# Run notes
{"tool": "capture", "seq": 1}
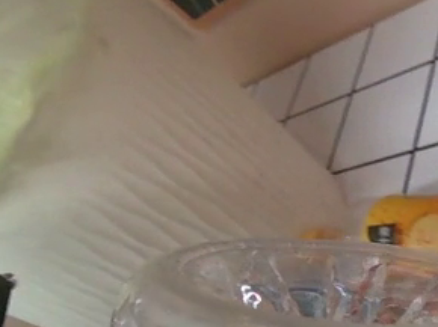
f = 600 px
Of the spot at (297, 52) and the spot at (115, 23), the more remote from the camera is the spot at (297, 52).
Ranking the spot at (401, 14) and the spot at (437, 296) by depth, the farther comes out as the spot at (401, 14).
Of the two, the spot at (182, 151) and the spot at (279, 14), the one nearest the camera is the spot at (182, 151).
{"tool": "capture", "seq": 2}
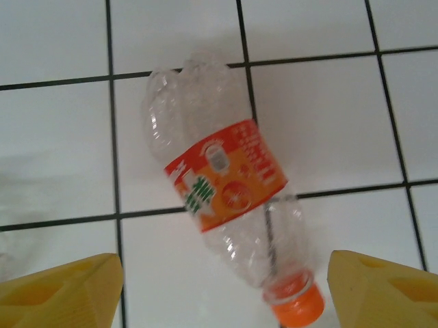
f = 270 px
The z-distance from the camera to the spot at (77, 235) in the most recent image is 17.7 cm.
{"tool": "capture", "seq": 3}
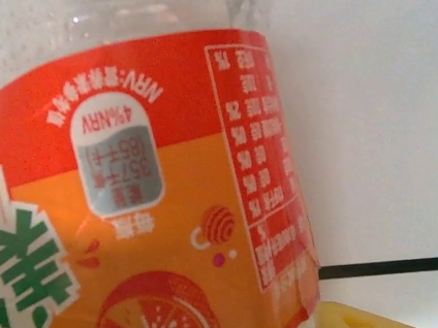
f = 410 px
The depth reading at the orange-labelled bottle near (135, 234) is 5.1 cm.
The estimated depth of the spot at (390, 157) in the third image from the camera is 13.0 cm.
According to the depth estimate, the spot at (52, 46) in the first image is 33.0 cm from the camera.
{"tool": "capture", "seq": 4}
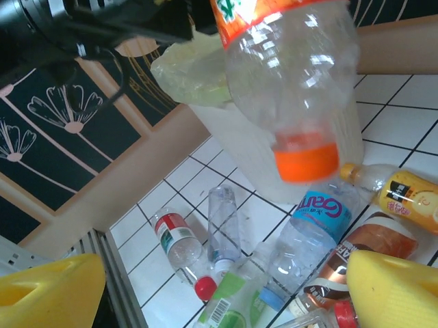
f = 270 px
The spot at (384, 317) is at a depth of 7.3 cm.
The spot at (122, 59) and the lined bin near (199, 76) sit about 50.0 cm from each other.
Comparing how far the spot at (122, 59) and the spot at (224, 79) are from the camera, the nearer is the spot at (224, 79).
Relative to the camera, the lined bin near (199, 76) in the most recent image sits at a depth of 30.3 cm.
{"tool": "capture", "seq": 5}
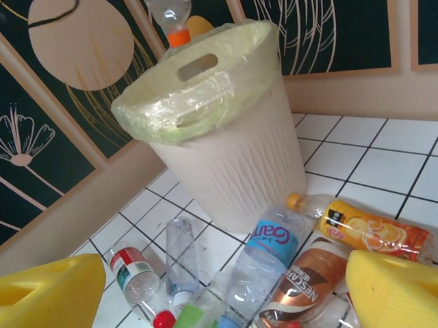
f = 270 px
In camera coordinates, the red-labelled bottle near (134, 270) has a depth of 46.8 cm.
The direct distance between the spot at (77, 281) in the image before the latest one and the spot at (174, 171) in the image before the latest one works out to 70.1 cm.
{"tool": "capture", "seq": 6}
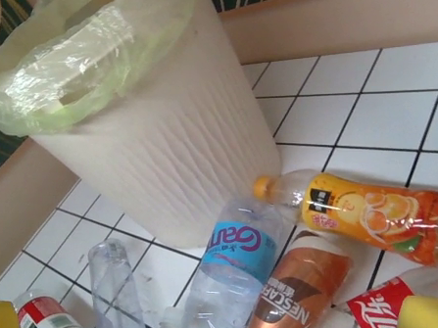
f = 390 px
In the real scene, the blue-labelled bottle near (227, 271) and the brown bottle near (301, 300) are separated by 7.5 cm, point to point.
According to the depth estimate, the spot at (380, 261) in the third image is 12.6 cm from the camera.
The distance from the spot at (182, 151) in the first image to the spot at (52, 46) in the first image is 9.8 cm.
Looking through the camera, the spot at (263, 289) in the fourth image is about 35.2 cm away.
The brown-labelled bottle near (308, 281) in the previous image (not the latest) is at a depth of 33.6 cm.
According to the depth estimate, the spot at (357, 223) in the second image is 18.2 cm from the camera.
